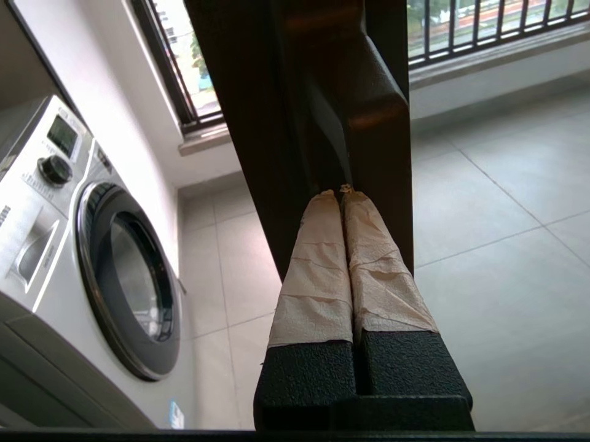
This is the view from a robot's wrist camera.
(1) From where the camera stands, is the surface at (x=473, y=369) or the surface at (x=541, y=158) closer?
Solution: the surface at (x=473, y=369)
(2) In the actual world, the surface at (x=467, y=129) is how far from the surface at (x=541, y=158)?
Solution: approx. 0.39 meters
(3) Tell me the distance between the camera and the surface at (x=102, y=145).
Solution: approx. 1.19 meters
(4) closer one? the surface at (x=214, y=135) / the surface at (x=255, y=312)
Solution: the surface at (x=255, y=312)
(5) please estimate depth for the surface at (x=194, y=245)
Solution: approx. 1.74 meters
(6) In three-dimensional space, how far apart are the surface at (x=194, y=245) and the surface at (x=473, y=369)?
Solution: approx. 1.17 meters
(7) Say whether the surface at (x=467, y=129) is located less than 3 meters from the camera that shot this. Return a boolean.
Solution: true
